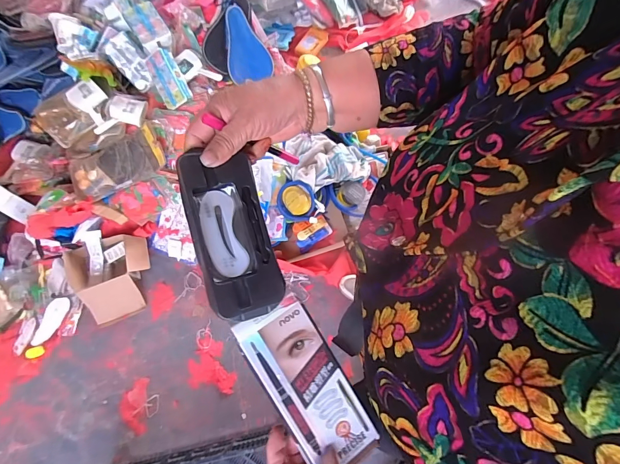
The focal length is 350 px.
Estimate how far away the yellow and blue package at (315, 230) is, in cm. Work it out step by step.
Opposite edges: (296, 243), (328, 223)
Physical size ≈ 13.6 cm
Size in the image = sqrt((328 - 296)^2 + (243 - 223)^2) = 38 px
Distance from the camera = focal length * physical size / size in the image = 350 * 13.6 / 38 = 125.3 cm
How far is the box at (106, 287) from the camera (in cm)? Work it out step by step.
Opposite edges: (67, 282), (149, 256)
Physical size ≈ 30.5 cm
Size in the image = sqrt((149 - 67)^2 + (282 - 256)^2) = 86 px
Distance from the camera = focal length * physical size / size in the image = 350 * 30.5 / 86 = 124.1 cm
